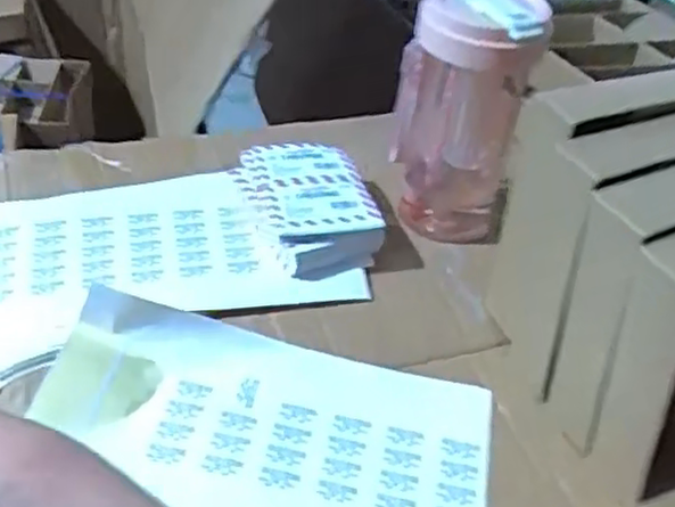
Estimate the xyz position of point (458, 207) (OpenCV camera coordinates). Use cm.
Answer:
(9.3, -3.5, 62.4)

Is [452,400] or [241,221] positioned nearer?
[452,400]

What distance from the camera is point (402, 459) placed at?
0.467 metres

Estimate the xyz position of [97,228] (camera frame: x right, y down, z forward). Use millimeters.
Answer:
(-174, -18, 577)

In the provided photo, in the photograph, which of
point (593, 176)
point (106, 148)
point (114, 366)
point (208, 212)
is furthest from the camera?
point (106, 148)

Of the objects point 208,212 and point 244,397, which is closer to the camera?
point 244,397

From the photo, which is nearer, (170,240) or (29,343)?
(29,343)

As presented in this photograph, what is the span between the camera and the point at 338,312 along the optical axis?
55.8 cm

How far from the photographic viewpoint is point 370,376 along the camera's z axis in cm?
51.7

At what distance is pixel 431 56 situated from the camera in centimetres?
54.0

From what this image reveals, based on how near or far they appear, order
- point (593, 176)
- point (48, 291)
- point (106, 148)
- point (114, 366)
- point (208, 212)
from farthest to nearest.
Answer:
point (106, 148) > point (208, 212) > point (48, 291) > point (114, 366) > point (593, 176)

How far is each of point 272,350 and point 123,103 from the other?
849mm

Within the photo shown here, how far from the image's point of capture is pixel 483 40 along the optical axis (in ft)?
1.660

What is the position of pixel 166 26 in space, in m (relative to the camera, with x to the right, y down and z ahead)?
(-0.263, -0.349, 1.239)

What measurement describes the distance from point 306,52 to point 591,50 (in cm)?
76.9

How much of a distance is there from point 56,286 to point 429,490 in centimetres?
28.0

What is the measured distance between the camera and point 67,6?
4.523ft

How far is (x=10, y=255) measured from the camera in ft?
1.835

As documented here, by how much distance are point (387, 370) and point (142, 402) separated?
15.7 cm

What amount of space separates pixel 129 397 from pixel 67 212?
0.571 ft

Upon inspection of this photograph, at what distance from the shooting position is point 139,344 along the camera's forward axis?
501 mm

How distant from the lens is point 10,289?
53.7 cm

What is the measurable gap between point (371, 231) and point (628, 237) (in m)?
0.210
